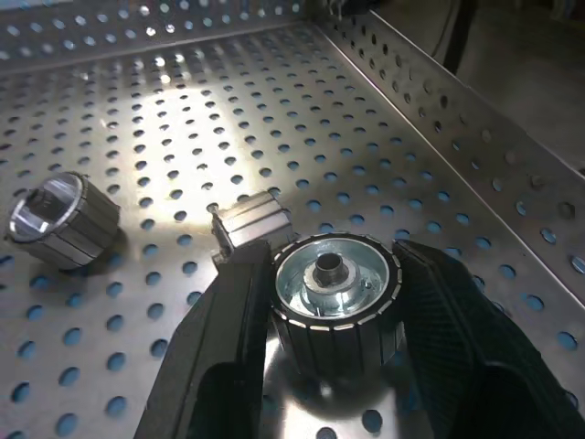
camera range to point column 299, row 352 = 10.2 cm
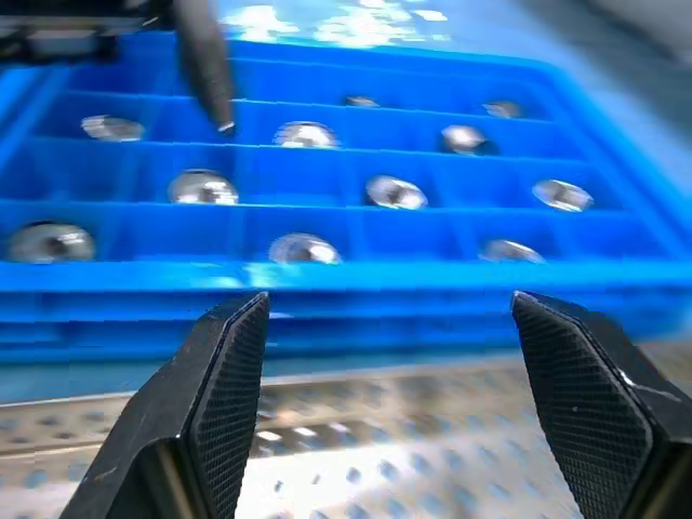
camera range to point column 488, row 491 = 17.3 cm
